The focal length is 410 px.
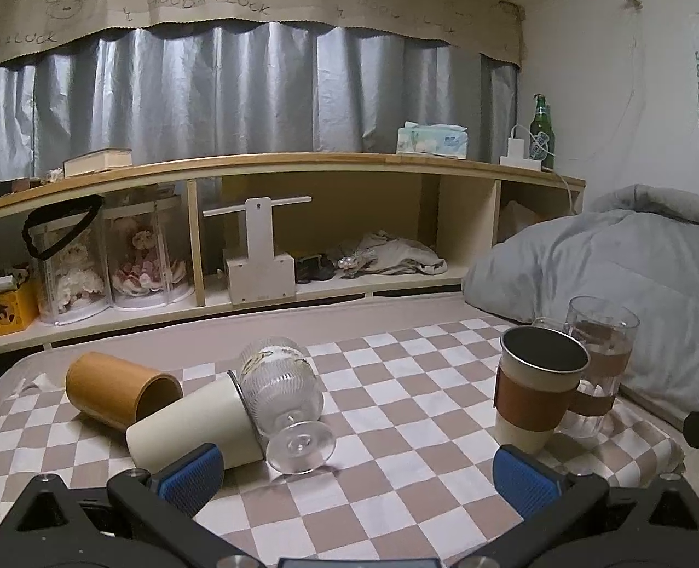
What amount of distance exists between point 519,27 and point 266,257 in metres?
1.230

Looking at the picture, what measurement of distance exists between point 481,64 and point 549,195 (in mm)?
499

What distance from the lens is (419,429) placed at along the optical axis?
1.243ft

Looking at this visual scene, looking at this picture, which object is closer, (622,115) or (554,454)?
(554,454)

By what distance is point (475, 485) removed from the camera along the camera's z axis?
1.001 ft

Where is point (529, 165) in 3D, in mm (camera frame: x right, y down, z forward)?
(485, -340, 1014)

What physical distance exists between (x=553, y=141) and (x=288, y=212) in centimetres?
85.7

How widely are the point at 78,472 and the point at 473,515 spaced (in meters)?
0.358

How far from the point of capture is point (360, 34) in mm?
1038

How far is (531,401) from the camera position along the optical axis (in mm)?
310

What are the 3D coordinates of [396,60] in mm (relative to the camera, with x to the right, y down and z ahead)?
(135, -683, 1098)

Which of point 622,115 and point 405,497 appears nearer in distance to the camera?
point 405,497

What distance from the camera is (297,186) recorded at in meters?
1.033

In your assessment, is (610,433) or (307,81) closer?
(610,433)

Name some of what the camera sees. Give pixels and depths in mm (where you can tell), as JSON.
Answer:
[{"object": "tan cylinder cup", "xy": [113, 388], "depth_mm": 326}, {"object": "clear stemmed glass", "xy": [283, 396]}, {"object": "checkered cloth", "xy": [392, 391], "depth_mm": 443}, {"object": "wooden shelf", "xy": [250, 166], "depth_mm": 736}, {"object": "cream cup", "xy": [195, 435]}]

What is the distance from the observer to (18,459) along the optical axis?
11.28 inches

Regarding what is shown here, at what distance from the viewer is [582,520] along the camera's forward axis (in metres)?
0.066

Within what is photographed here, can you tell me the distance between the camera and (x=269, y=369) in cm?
35.5
